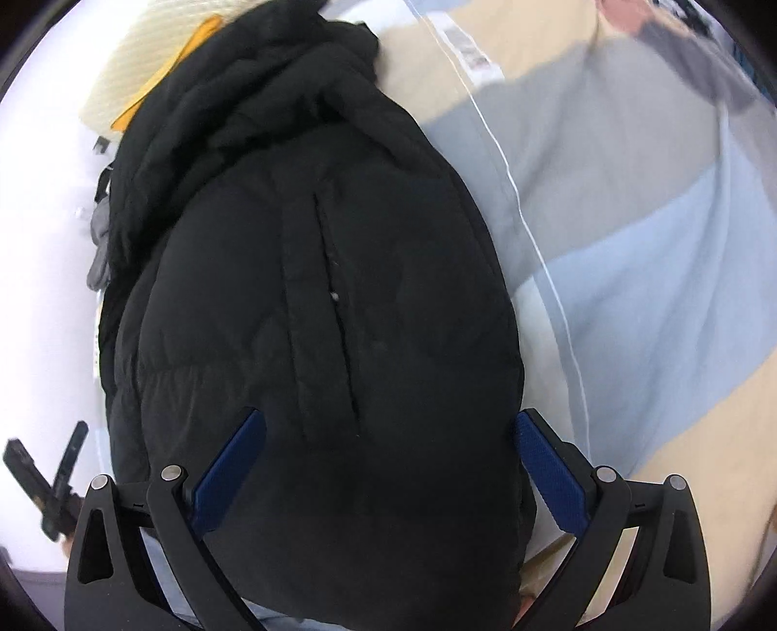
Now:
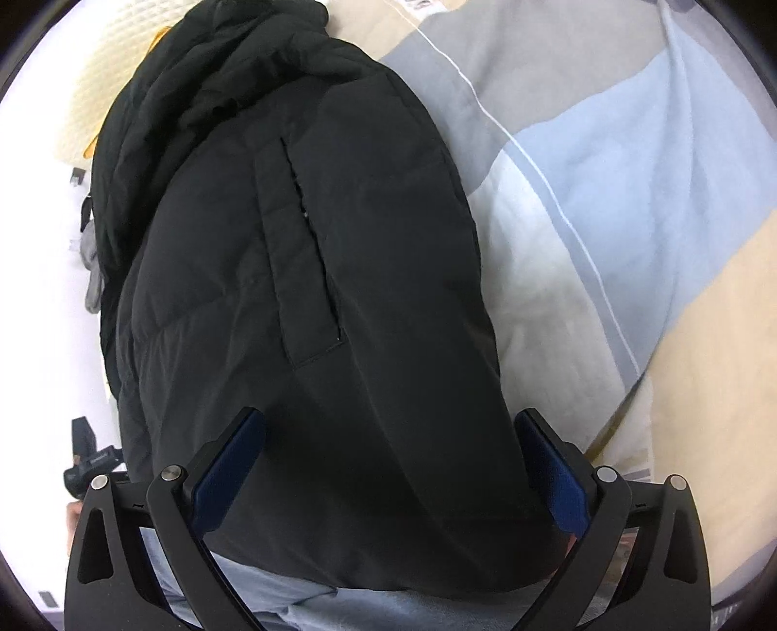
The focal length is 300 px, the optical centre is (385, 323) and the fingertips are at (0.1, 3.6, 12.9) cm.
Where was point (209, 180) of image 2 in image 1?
[234, 221]
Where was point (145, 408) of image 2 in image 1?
[146, 431]
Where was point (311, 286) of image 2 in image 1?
[333, 379]
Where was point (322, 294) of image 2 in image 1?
[346, 392]
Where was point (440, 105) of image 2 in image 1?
[482, 202]
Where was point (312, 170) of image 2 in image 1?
[345, 247]
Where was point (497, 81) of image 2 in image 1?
[543, 188]
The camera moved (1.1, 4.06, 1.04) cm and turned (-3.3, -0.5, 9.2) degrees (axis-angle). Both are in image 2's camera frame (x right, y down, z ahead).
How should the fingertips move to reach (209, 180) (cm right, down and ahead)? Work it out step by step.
Same point in image 1: (234, 221)
Lens distortion: too large to triangulate
Estimated depth ≈ 17.8 cm
Right of the camera ≈ -13.3 cm
Down from the camera ≈ -10.7 cm
From the fingertips = (right, down, depth) - fingertips = (-13.3, -10.7, 17.8) - (0.1, 3.6, 12.9) = (-13.4, -14.3, 4.9) cm
Would closing now pinch that exact spot? no
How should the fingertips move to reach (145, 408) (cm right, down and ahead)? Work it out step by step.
Same point in image 1: (146, 431)
Lens distortion: too large to triangulate
Estimated depth ≈ 17.3 cm
Right of the camera ≈ -19.1 cm
Down from the camera ≈ 6.8 cm
From the fingertips = (right, down, depth) - fingertips = (-19.1, 6.8, 17.3) - (0.1, 3.6, 12.9) = (-19.2, 3.2, 4.4) cm
Would closing now pinch that exact spot? no
